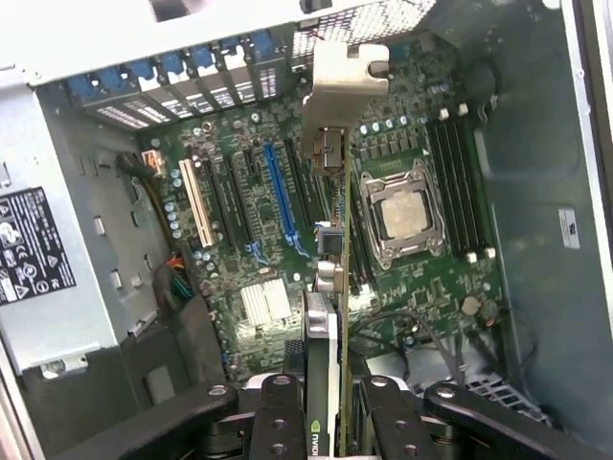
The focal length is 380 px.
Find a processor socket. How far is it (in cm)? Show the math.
Pixel: (405, 225)
Edge pixels: (392, 175), (412, 253)
Size in pixels = √((412 - 392)² + (253 - 175)²) = 81 px
Real size ≈ 8.3 cm
Depth = focal length · real size / size in pixels = 380 · 8.3 / 81 = 38.9 cm
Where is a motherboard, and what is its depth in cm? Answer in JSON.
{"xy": [245, 203], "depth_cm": 37.6}
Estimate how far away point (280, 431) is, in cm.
7.9
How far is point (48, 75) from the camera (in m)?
0.21
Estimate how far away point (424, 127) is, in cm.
37.9
